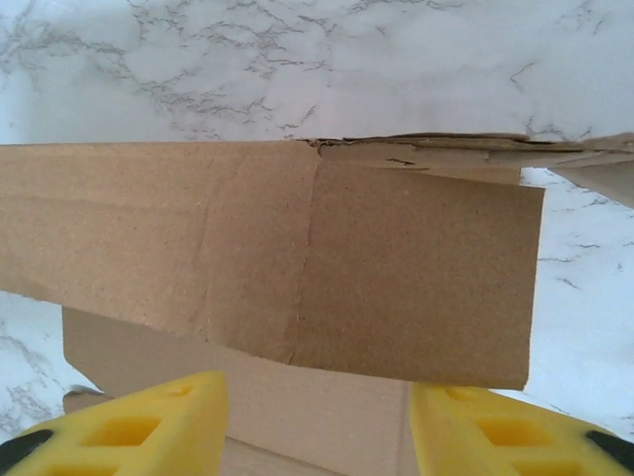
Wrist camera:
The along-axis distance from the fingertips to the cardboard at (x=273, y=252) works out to 0.9 cm.
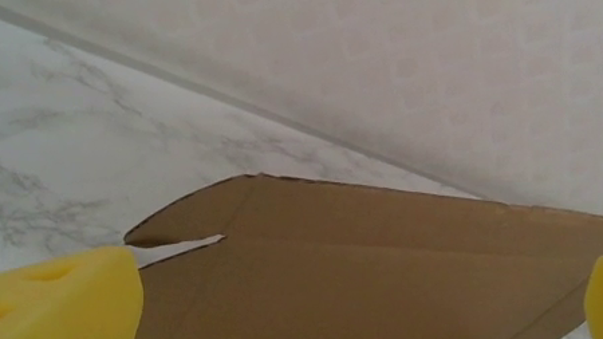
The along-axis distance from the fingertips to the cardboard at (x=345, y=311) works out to 13.4 cm.
